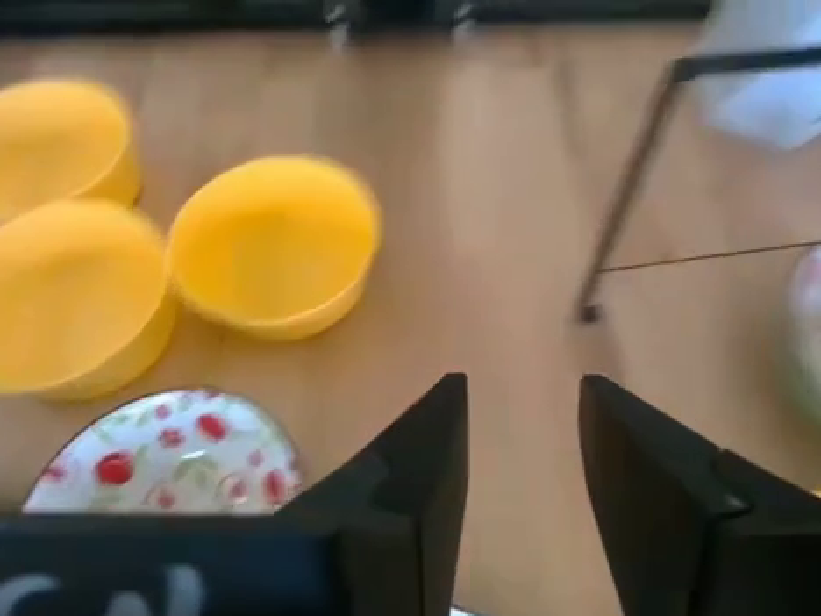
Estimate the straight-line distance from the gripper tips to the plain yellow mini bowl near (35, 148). Approximately 43.9 cm
